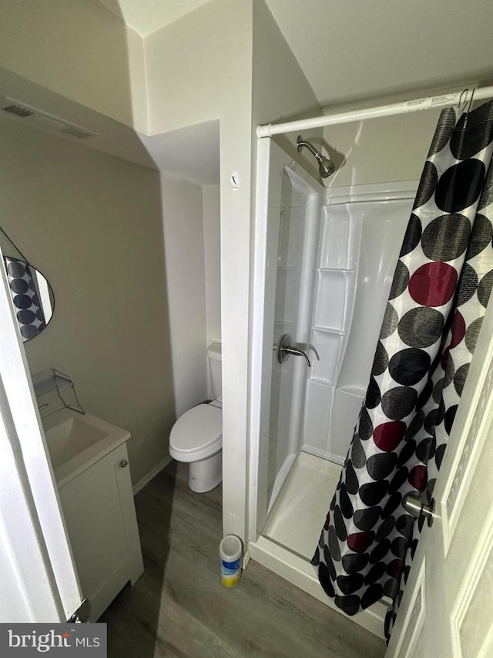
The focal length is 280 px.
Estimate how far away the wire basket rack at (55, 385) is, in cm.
132.0
